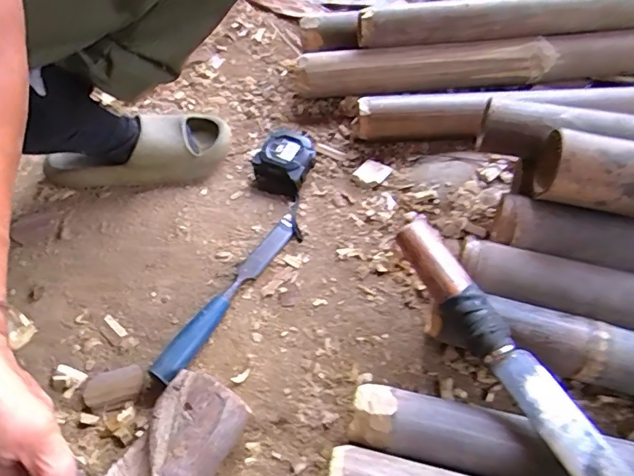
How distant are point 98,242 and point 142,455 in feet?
0.879

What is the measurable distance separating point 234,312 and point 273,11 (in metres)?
0.589

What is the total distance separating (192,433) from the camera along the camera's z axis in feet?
1.243

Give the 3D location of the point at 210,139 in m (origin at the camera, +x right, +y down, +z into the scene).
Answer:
(-0.139, -0.128, 0.632)

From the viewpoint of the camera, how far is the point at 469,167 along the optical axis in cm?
59.5

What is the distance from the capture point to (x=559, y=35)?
69.2cm

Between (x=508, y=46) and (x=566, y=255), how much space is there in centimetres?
35.1

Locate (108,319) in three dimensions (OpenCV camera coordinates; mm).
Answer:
(-216, 84, 503)

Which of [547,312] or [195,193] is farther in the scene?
[195,193]

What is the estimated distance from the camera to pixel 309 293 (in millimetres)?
514

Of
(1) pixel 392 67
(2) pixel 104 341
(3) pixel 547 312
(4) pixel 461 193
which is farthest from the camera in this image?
(1) pixel 392 67

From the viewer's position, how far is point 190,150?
2.010 feet

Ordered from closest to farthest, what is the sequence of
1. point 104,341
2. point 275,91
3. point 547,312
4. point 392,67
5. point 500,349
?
point 500,349 → point 547,312 → point 104,341 → point 392,67 → point 275,91

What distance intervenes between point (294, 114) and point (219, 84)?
14.1cm

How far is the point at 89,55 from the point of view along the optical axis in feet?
1.597

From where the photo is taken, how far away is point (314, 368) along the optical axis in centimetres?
46.2

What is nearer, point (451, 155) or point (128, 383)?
point (128, 383)

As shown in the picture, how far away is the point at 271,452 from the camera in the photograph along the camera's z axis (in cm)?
42.1

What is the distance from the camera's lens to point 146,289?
0.522m

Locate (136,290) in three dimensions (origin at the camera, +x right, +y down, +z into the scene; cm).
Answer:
(-19.4, 5.6, 52.1)

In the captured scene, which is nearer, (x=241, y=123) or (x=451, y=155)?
(x=451, y=155)

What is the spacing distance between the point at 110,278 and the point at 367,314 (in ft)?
0.925

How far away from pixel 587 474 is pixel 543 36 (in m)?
0.576
